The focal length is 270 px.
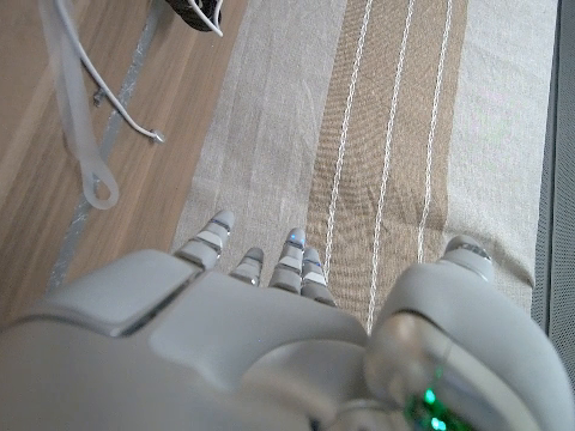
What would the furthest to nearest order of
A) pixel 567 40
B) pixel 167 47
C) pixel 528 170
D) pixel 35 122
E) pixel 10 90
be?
pixel 567 40
pixel 528 170
pixel 167 47
pixel 35 122
pixel 10 90

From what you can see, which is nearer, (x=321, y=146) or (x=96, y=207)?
(x=96, y=207)

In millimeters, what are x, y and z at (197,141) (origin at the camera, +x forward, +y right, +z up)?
(533, -165, 127)

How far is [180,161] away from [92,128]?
22.9 centimetres

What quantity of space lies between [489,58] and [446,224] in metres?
0.456

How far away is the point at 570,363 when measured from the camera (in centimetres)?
94.3

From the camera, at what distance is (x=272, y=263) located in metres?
0.542

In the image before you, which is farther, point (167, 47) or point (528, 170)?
point (528, 170)

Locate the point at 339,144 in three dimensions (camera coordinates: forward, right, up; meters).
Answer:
(0.589, 0.119, 0.147)

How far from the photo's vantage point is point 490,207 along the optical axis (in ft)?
1.940

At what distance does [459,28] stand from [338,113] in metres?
0.426

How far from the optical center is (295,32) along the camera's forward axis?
0.633 m

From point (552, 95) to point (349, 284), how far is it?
1.825 meters

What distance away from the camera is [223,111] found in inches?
23.09

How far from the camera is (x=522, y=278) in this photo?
1.882ft

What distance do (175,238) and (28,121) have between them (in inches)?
13.34

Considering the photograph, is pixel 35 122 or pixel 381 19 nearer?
pixel 35 122

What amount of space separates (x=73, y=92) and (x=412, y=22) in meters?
0.746

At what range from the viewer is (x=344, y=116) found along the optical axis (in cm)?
60.4

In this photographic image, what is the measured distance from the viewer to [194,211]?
54.7 centimetres

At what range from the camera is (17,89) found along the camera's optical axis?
198mm

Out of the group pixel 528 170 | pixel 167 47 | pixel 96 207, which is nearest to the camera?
pixel 96 207

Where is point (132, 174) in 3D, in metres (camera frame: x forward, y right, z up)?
(0.347, -0.180, 0.045)
